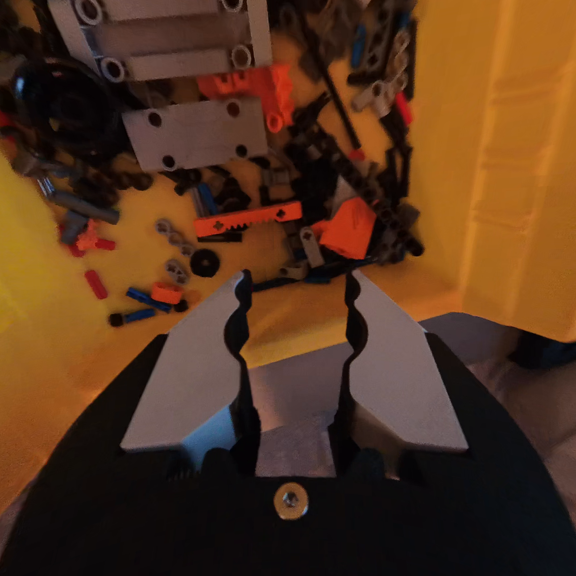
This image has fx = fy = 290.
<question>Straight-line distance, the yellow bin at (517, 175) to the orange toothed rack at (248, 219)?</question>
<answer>4.6 in.</answer>
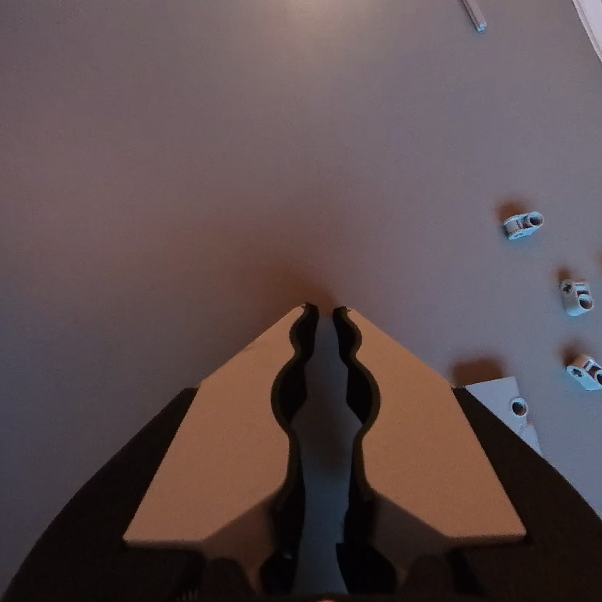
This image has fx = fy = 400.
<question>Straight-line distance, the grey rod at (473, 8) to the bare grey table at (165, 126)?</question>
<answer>6.4 in.</answer>
